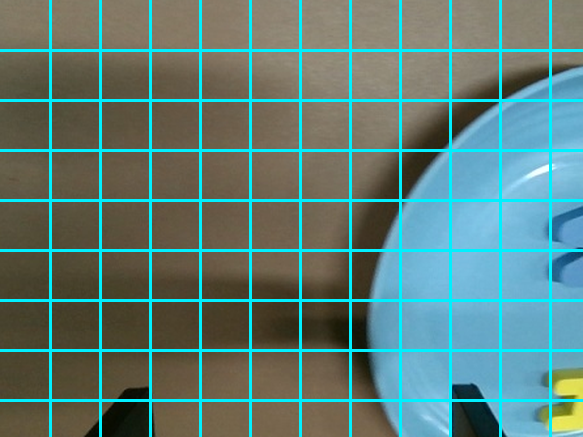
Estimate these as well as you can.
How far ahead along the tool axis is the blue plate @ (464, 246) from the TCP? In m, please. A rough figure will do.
0.05
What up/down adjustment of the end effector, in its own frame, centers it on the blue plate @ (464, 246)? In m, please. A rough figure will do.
0.04 up
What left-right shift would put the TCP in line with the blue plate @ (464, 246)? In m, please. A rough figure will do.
0.07 right
